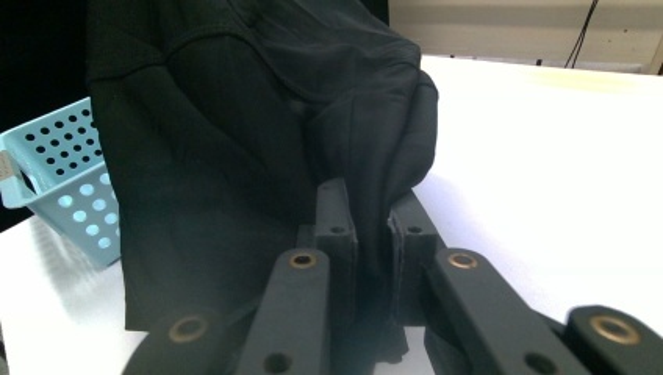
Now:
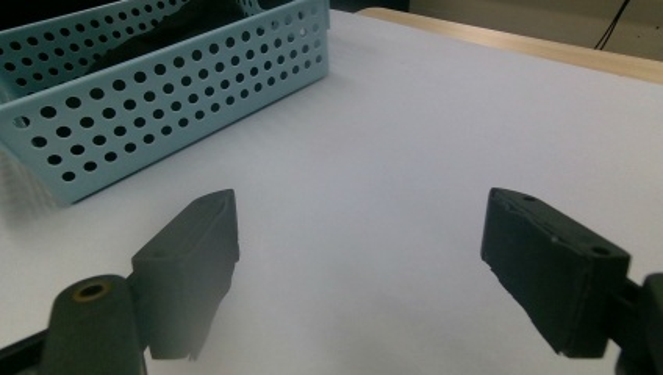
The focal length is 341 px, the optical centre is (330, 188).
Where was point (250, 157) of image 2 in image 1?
hidden
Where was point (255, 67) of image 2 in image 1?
hidden
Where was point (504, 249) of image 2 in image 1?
on the gripper
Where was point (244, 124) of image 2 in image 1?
hidden
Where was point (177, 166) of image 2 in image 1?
hidden
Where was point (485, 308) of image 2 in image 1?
hidden
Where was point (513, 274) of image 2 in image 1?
on the gripper
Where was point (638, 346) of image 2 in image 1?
on the gripper
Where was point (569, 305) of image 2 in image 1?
on the gripper
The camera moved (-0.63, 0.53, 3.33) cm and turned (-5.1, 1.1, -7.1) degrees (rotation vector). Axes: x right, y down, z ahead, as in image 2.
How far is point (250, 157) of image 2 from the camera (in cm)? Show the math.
In image 1: hidden, so can't triangulate
Estimated depth ≈ 27.8 cm
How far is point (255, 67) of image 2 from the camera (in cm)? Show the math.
In image 1: hidden, so can't triangulate
Estimated depth ≈ 29.7 cm
